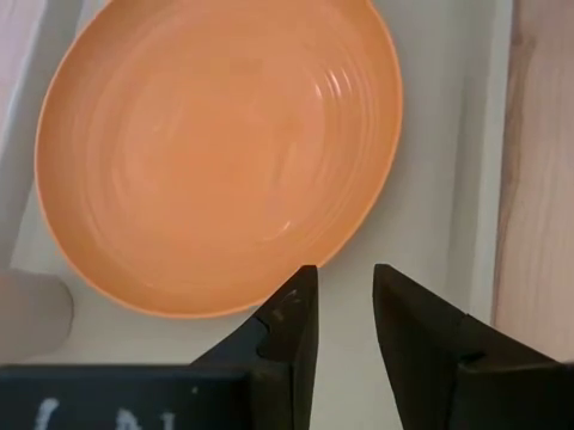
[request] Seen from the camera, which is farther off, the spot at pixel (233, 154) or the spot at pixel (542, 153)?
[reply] The spot at pixel (233, 154)
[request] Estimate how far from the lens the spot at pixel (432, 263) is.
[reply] 0.220m
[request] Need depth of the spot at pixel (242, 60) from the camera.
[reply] 0.282m
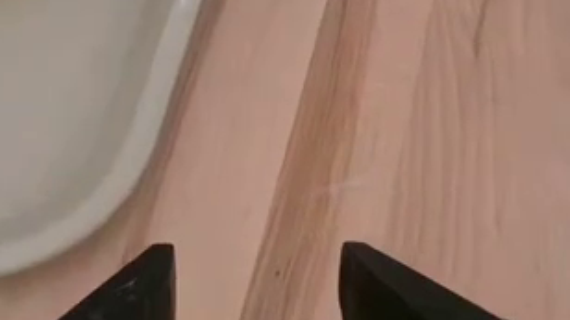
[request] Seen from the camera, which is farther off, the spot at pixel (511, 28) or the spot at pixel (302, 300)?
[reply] The spot at pixel (511, 28)
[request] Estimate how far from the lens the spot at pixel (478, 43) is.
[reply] 0.288m
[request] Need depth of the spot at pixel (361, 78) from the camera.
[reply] 0.265m
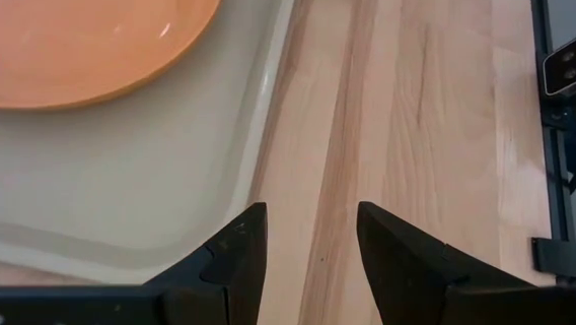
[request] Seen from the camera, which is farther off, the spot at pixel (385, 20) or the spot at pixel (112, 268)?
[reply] The spot at pixel (385, 20)
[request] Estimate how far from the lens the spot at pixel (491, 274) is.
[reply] 0.062m
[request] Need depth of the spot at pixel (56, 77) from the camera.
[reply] 0.239m
